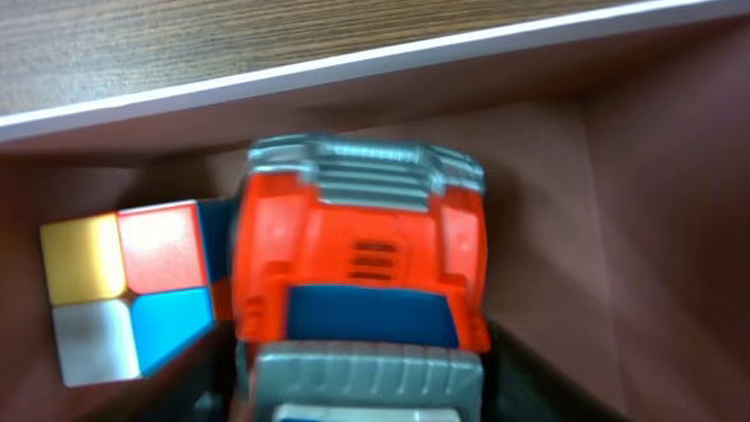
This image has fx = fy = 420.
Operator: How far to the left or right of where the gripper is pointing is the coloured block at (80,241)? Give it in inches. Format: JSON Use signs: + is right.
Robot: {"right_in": -3}
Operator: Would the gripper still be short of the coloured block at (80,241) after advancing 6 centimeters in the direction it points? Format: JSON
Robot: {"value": false}
